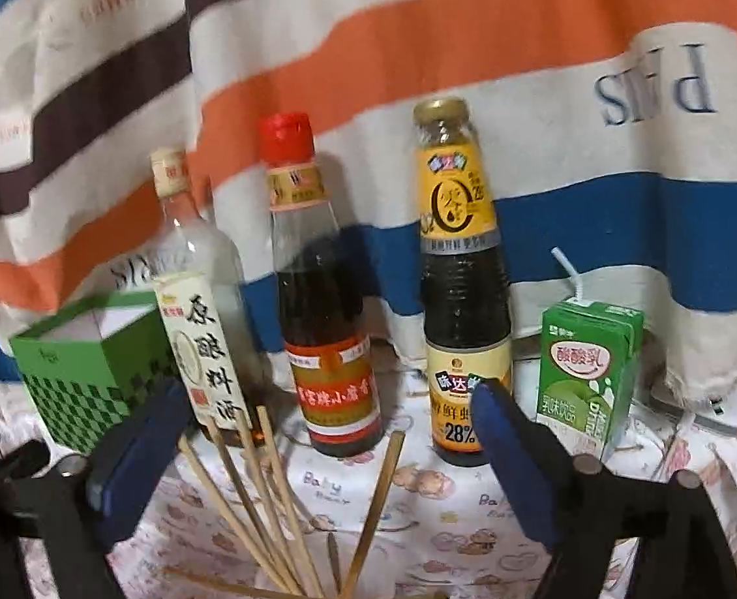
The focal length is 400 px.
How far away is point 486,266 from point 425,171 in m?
0.065

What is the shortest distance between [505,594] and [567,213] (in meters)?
0.326

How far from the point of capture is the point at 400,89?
221mm

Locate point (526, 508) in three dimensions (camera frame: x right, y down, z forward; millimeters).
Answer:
(37, 49, 79)

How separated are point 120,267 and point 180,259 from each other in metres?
0.185

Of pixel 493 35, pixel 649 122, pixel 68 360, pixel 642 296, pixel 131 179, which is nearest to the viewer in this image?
pixel 649 122

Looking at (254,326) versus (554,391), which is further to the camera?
(254,326)

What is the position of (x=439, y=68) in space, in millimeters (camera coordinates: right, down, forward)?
(47, -140, 214)

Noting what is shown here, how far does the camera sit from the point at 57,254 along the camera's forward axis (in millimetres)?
316

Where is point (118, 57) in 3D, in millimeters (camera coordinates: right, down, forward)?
(-221, -216, 257)

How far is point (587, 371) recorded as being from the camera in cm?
22.9

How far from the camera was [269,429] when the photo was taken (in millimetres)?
295

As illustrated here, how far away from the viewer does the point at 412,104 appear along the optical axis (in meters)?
0.224

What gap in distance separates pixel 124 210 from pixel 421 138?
296mm

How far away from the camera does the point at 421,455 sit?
0.952 feet

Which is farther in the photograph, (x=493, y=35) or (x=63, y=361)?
(x=63, y=361)

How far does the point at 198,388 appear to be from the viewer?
30.8 cm

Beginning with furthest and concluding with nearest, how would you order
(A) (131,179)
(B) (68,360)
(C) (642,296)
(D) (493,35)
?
(A) (131,179) → (B) (68,360) → (C) (642,296) → (D) (493,35)

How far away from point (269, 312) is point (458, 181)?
177 mm

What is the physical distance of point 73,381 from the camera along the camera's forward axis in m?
0.269

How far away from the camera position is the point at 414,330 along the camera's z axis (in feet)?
0.943

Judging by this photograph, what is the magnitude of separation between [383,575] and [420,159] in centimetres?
34.9

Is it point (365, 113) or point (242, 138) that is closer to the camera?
point (365, 113)
